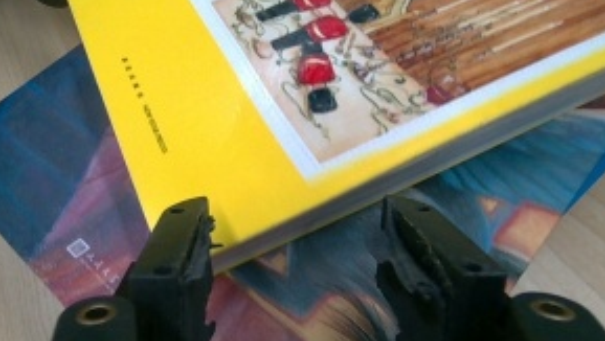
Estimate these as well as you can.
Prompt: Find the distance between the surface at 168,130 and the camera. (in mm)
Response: Somewhere near 113 mm.

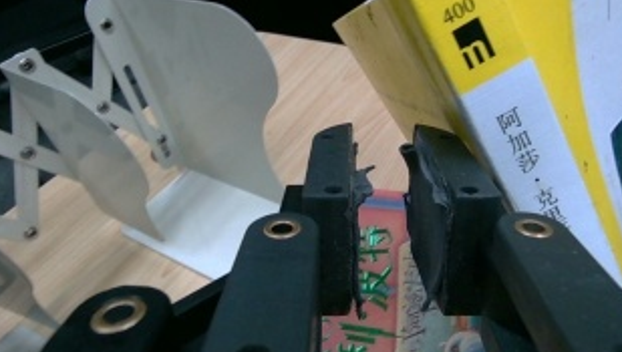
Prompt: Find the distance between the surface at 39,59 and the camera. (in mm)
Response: Somewhere near 296 mm.

